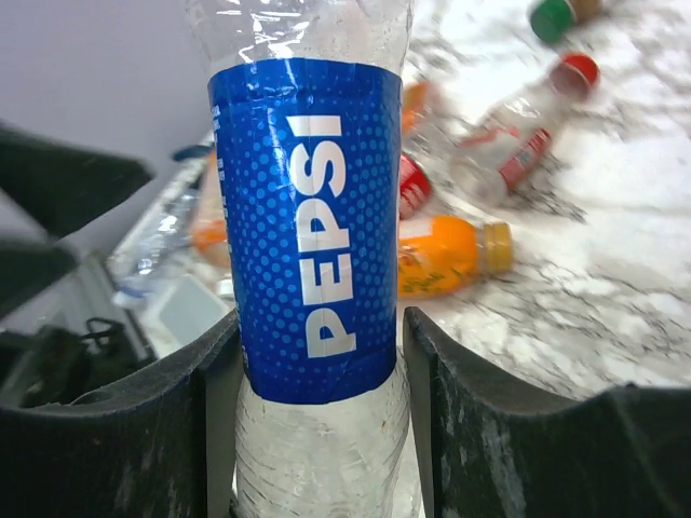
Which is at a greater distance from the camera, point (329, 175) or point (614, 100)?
Point (614, 100) is further away.
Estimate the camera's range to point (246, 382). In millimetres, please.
It's roughly 116 mm from the lens.
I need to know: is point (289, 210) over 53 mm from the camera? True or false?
true
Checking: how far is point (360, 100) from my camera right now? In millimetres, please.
Roughly 94 mm from the viewpoint.
